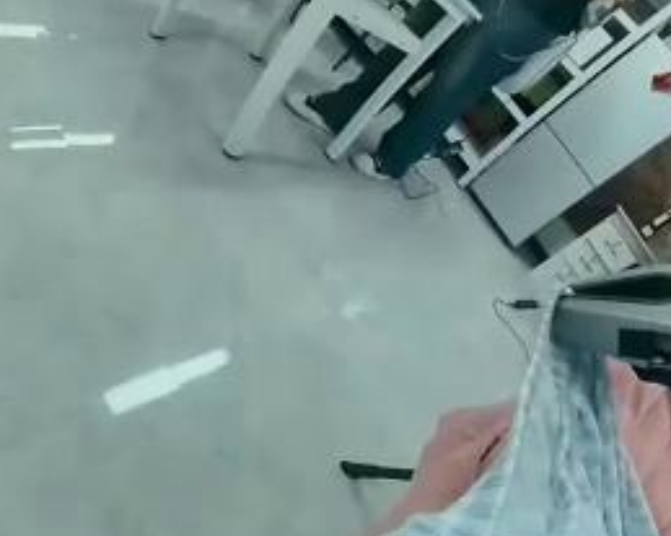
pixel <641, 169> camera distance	222.5 centimetres.
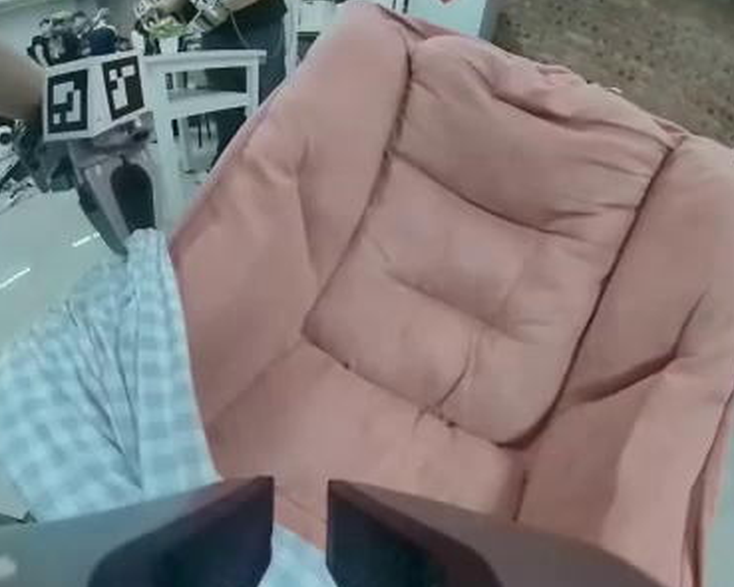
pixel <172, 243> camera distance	25.5 centimetres.
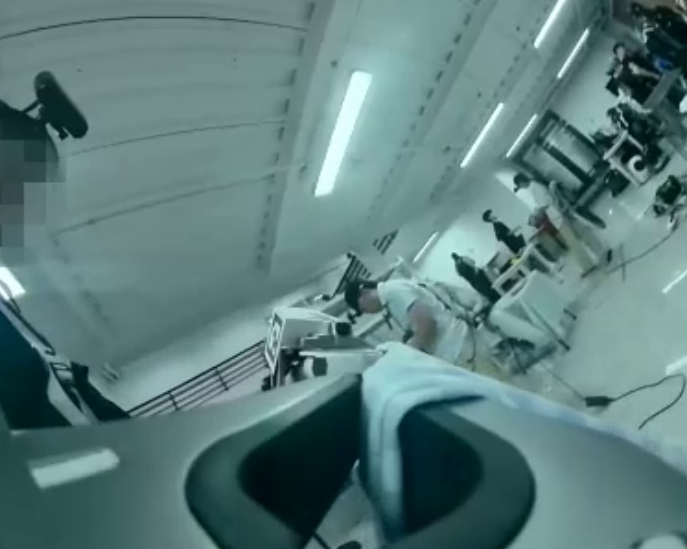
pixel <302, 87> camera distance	170.6 centimetres.
